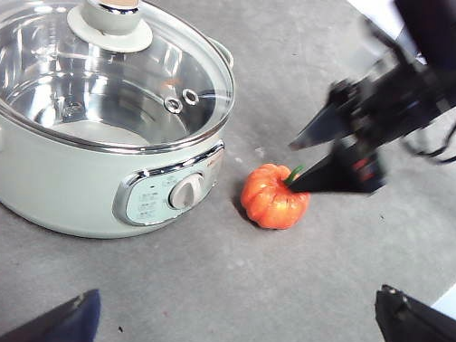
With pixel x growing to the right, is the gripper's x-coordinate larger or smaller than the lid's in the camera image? larger
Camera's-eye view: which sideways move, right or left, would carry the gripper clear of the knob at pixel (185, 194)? right
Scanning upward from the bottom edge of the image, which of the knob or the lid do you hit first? the knob
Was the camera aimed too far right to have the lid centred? yes
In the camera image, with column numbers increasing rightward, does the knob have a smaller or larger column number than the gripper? smaller
